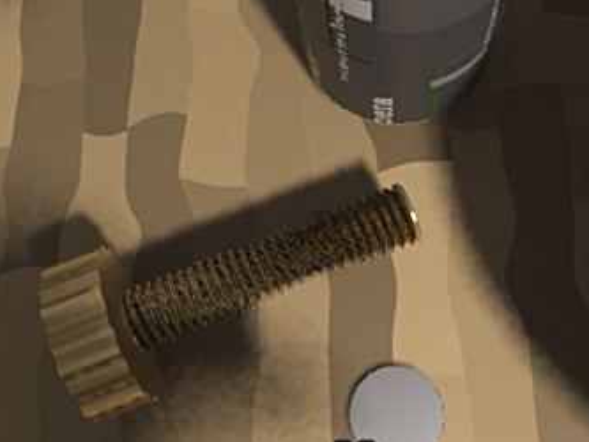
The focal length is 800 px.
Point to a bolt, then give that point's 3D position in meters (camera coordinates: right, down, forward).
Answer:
[126, 322], at (-0.038, 0.023, 0.188)

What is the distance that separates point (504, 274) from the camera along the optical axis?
209 mm

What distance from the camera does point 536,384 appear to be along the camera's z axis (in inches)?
7.92

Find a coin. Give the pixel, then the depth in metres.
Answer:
(398, 414), 0.201 metres

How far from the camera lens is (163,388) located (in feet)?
0.690

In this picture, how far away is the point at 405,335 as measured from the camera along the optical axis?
0.681 ft

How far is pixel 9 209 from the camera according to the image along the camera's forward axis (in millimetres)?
228
